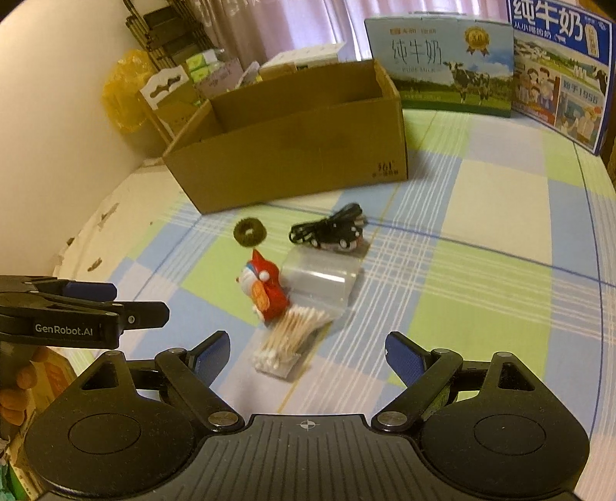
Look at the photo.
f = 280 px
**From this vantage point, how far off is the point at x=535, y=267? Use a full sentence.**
Measured from the camera, the point at x=535, y=267 is 246 millimetres away.

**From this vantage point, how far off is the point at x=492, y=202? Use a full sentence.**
Measured from the camera, the point at x=492, y=202 is 313 millimetres away.

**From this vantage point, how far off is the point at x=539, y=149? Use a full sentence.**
Measured from the camera, the point at x=539, y=149 is 343 millimetres away.

